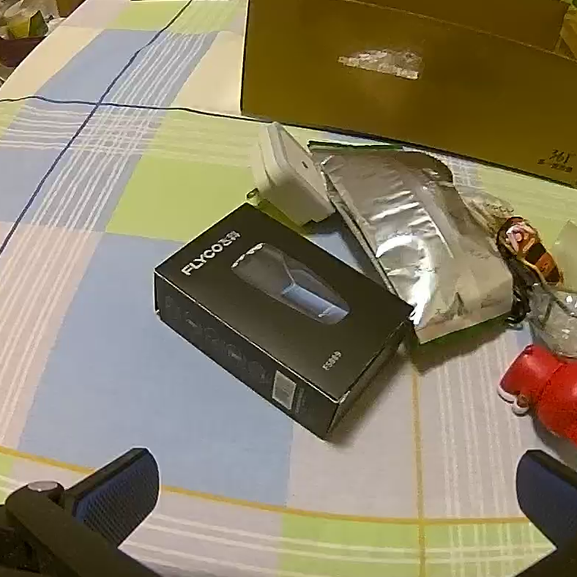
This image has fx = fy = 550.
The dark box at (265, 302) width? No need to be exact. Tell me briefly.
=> Around 9 cm, I'd say.
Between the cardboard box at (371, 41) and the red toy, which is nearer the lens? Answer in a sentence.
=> It looks like the red toy is nearer.
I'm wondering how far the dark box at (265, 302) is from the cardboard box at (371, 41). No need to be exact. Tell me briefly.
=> Close to 26 cm.
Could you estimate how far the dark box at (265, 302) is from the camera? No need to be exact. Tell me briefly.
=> 29 cm from the camera.
